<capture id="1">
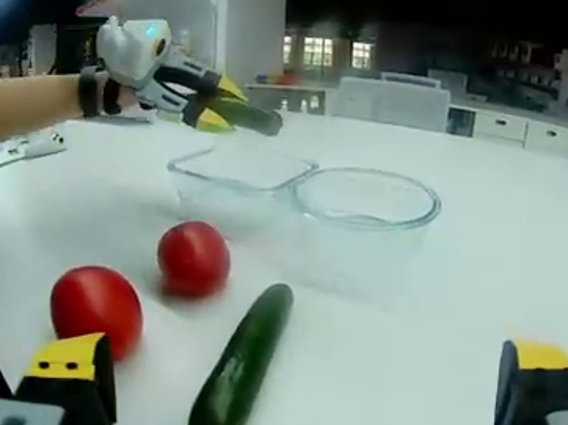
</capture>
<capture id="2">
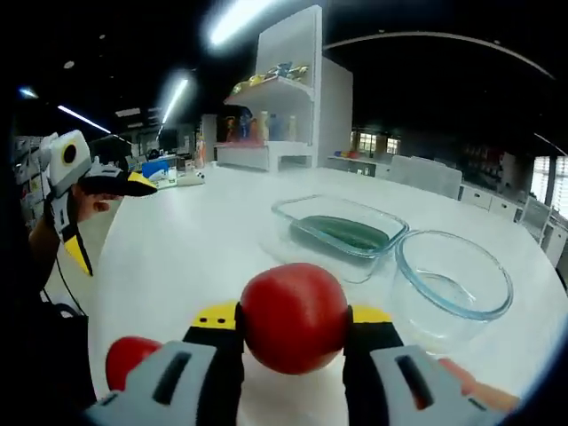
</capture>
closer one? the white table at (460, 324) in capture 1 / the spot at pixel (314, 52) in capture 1 The white table at (460, 324) in capture 1
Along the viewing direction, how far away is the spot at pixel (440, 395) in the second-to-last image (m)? 0.19 m
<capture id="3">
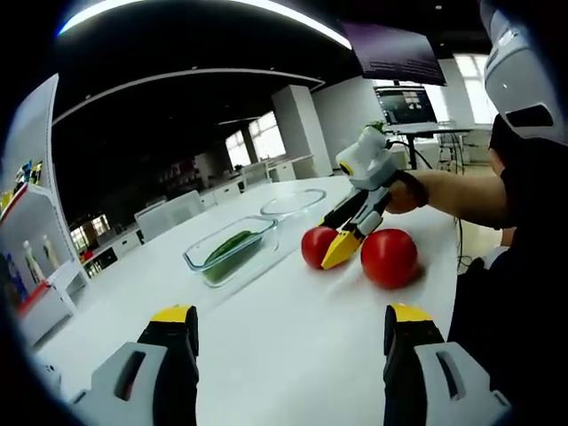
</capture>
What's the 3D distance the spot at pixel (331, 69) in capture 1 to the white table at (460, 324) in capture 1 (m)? 3.97 m
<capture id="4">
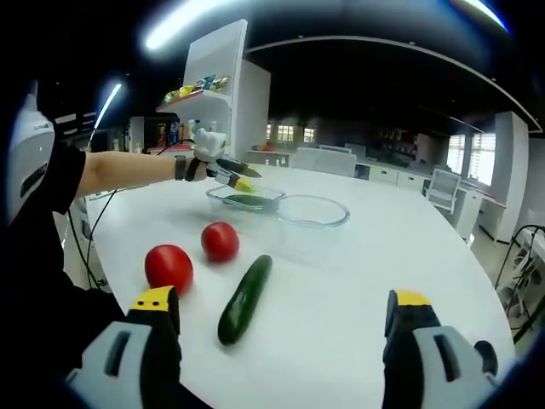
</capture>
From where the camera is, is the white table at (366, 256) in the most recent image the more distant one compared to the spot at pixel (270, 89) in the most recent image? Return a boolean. False
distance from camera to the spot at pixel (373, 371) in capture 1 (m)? 0.22 m
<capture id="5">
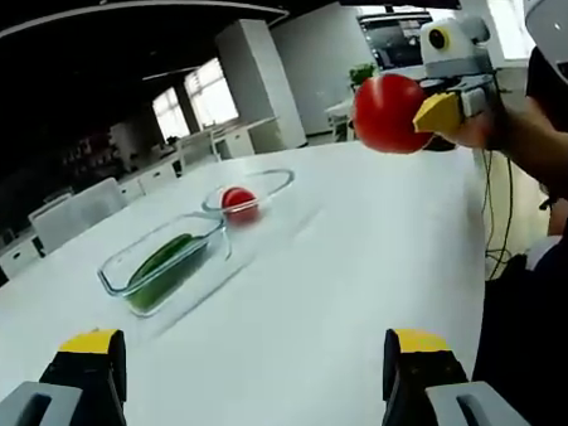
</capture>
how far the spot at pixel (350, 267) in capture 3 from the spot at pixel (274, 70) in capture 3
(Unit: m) 3.94 m
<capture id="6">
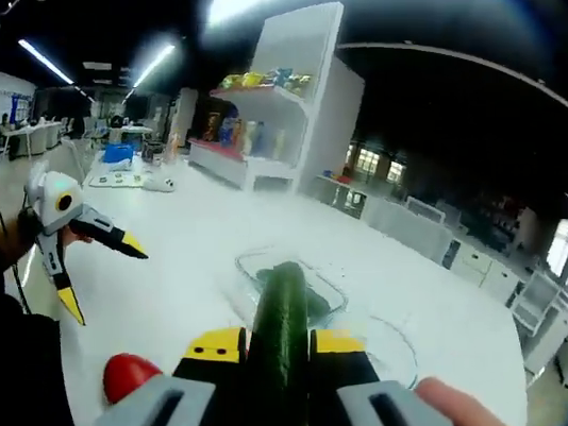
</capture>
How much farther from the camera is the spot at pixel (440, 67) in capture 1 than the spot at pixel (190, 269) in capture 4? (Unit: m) 3.00 m
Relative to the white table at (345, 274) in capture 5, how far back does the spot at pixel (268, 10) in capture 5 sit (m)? 3.25 m
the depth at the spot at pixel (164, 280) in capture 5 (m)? 0.32 m
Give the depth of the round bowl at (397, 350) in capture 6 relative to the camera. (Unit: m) 0.27 m
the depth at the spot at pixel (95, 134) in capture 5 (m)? 3.19 m
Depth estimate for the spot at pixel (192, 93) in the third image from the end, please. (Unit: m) 0.93 m
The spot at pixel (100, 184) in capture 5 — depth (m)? 0.97 m
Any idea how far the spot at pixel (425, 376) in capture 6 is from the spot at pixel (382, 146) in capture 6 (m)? 3.89 m
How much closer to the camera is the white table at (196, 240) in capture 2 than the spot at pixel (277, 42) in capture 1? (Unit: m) 3.14 m
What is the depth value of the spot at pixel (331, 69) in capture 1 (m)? 3.75 m
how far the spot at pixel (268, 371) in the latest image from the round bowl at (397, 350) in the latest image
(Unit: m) 0.31 m
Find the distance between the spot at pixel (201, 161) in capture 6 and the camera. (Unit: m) 1.34 m
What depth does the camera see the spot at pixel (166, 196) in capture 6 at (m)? 0.75 m
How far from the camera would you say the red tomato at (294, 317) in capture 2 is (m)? 0.08 m
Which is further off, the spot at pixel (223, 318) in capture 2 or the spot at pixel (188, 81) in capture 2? The spot at pixel (188, 81) in capture 2
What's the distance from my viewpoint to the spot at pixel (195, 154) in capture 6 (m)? 1.39 m
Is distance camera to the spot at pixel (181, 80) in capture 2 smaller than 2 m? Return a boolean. False
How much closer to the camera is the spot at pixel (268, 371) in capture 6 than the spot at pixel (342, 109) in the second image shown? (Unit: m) 2.92 m
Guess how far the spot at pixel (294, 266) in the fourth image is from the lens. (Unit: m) 0.29 m
